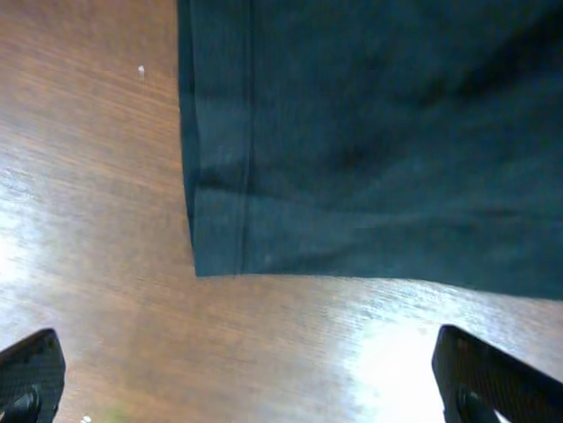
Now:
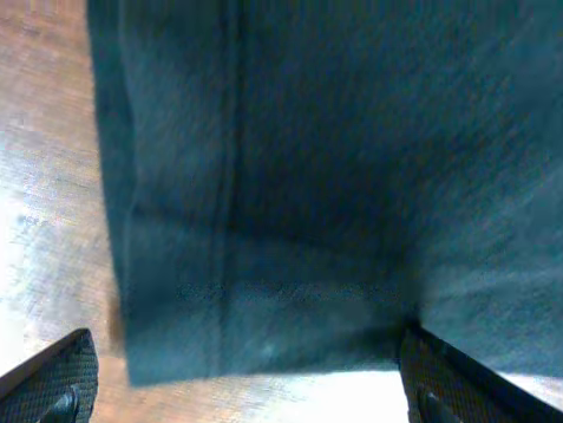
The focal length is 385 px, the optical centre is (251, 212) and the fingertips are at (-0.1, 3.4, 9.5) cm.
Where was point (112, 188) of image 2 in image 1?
[188, 174]
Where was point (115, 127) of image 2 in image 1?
[191, 141]
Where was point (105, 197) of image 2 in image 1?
[184, 178]
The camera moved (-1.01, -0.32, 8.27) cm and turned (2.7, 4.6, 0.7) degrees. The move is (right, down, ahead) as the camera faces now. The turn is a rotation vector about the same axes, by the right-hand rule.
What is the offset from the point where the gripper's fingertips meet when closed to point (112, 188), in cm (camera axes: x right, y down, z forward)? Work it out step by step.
Match in image 1: (188, 174)
Lens distortion: small
Corrected for the turn = (188, 174) rotated by (-2.7, -4.6, -0.7) degrees = (156, 193)
Disparity in x = 156 − 112 = 44 px
Pixels from centre = 156 − 251 = -95 px
Depth = (focal length × move right − pixels from centre × move ahead) / disparity = (385 × (-1.01) − (-95) × 8.27) / 44 = (-388.85 − (-785.65)) / 44 = 396.8 / 44 = 9.0 cm
Right of the camera = (x − centre x) × depth / focal length = (112 − 251) × 9.0 / 385 = -3.2 cm
Down from the camera = (y − centre y) × depth / focal length = (188 − 212) × 9.0 / 385 = -0.6 cm
From the fingertips = (right, down, depth) − fingertips = (-3.2, -0.6, 9.0) − (-0.1, 3.4, 9.5) = (-3.1, -4.0, -0.5) cm
Would closing now pinch that exact spot? no
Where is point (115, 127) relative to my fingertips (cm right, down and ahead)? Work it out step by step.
Match in image 1: (191, 141)
Lens distortion: small
Corrected for the turn = (191, 141) rotated by (-2.7, -4.6, -0.7) degrees = (159, 160)
Disparity in x = 159 − 115 = 44 px
Pixels from centre = 159 − 251 = -92 px
Depth = (focal length × move right − pixels from centre × move ahead) / disparity = (385 × (-1.01) − (-92) × 8.27) / 44 = (-388.85 − (-760.84)) / 44 = 371.99 / 44 = 8.5 cm
Right of the camera = (x − centre x) × depth / focal length = (115 − 251) × 8.5 / 385 = -3.0 cm
Down from the camera = (y − centre y) × depth / focal length = (127 − 212) × 8.5 / 385 = -1.9 cm
From the fingertips = (right, down, depth) − fingertips = (-3.0, -1.9, 8.5) − (-0.1, 3.4, 9.5) = (-2.9, -5.3, -1.0) cm
Would closing now pinch that exact spot? no
